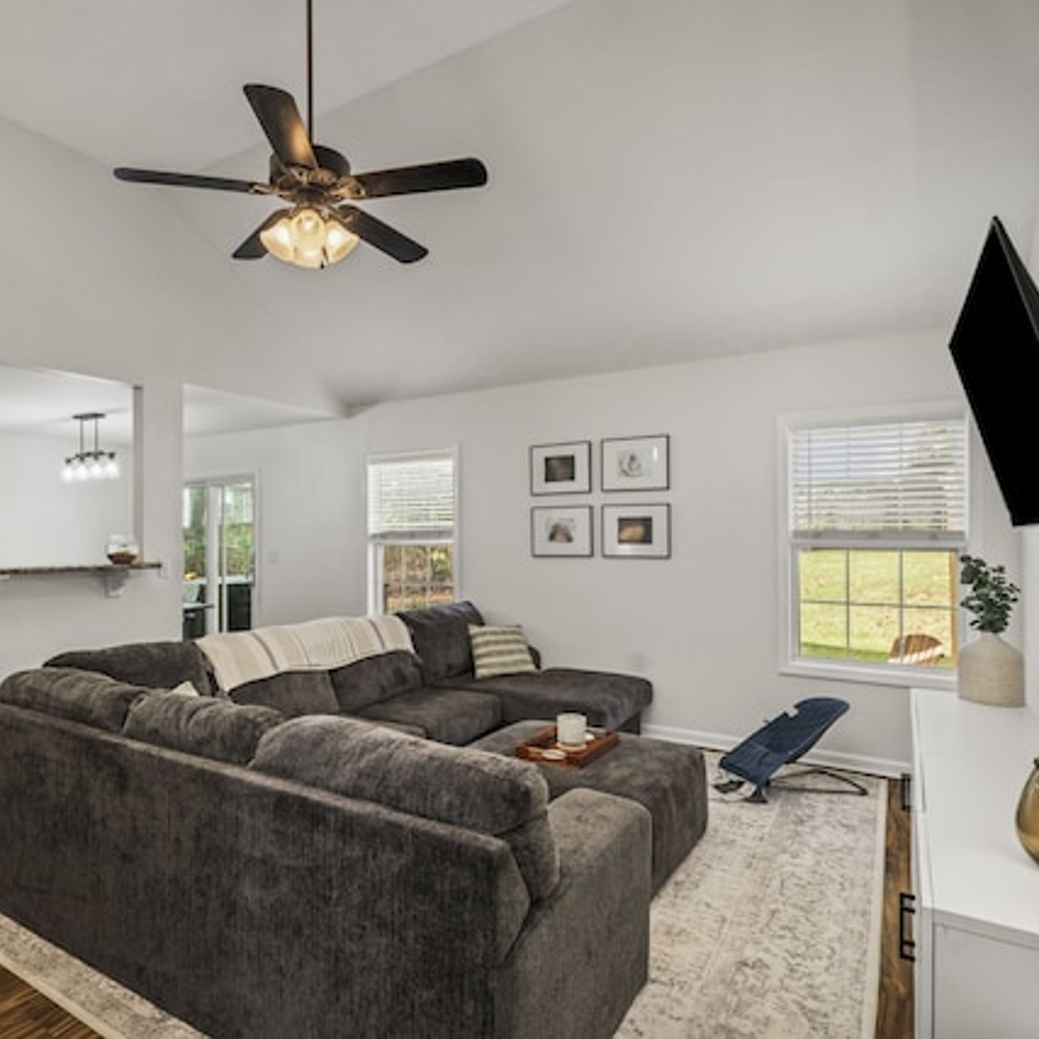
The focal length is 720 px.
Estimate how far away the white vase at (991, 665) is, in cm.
286.1
